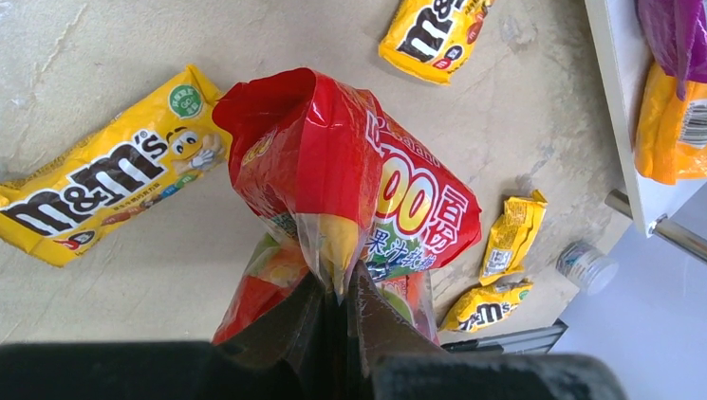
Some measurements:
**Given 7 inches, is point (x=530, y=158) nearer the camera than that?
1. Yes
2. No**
2

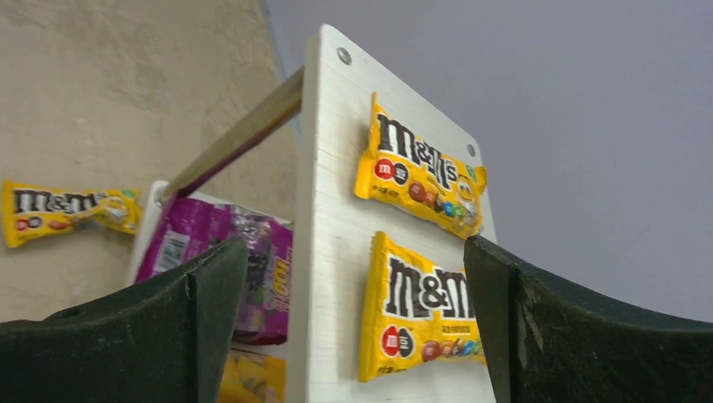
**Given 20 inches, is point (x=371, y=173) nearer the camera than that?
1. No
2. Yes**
2

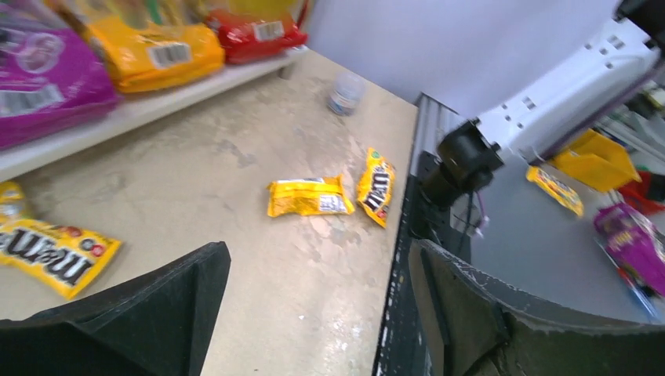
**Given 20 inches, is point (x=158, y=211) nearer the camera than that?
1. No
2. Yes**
2

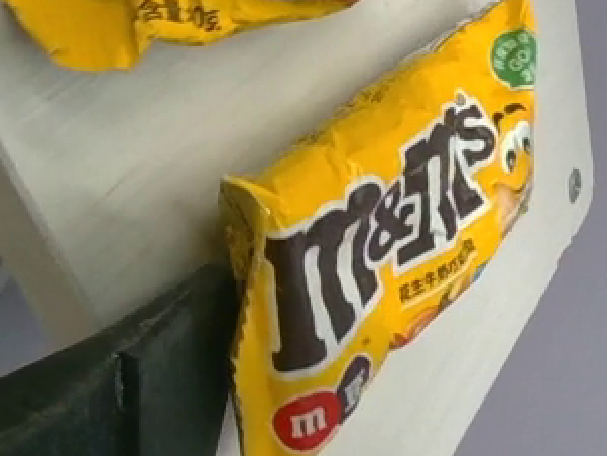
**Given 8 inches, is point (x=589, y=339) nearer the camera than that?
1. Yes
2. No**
2

